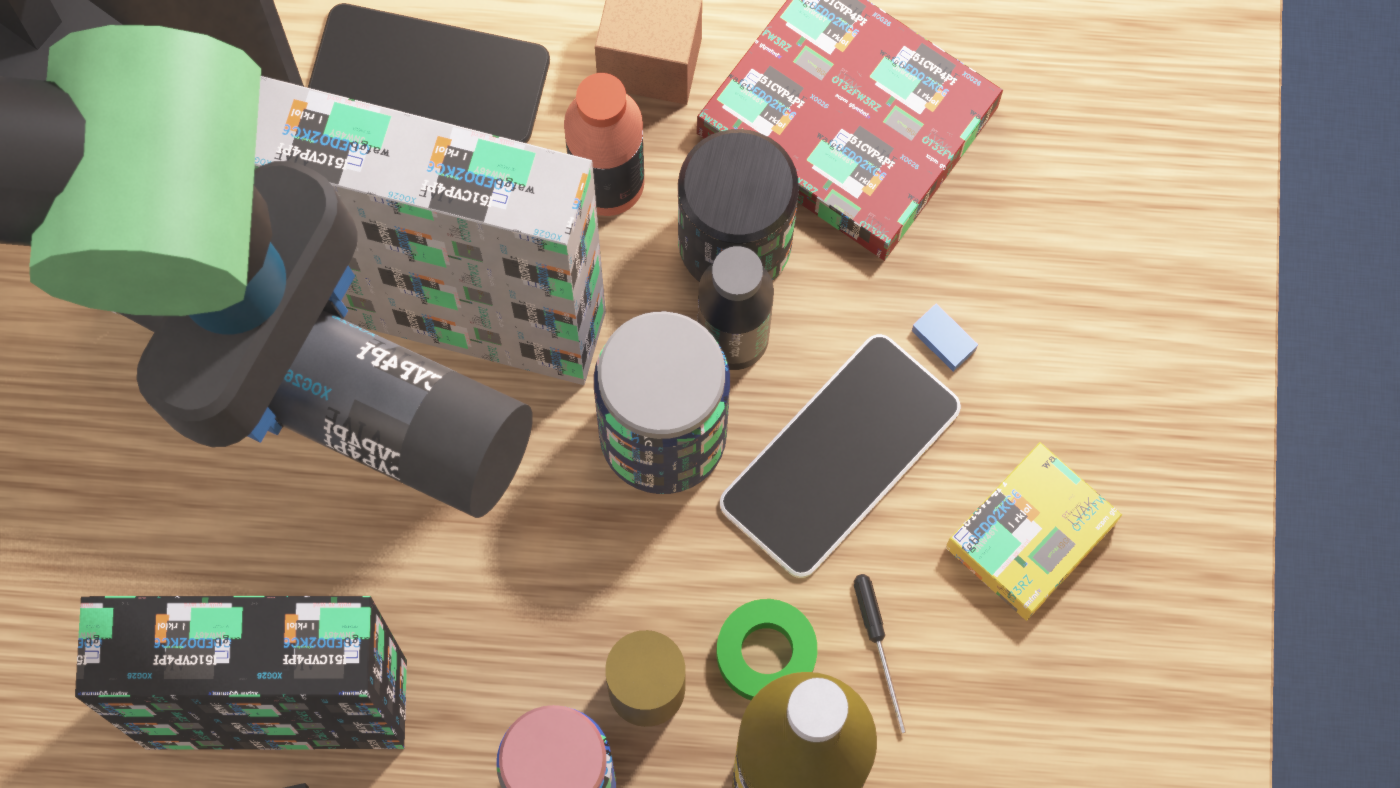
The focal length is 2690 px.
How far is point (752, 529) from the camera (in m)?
1.683
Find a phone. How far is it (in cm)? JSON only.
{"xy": [432, 70], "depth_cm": 176.5}
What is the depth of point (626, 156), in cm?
165.6
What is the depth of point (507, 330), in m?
1.640
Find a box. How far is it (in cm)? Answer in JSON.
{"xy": [453, 229], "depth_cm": 147.5}
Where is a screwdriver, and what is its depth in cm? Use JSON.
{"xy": [876, 632], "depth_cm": 166.3}
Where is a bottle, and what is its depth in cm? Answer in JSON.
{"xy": [805, 735], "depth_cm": 135.9}
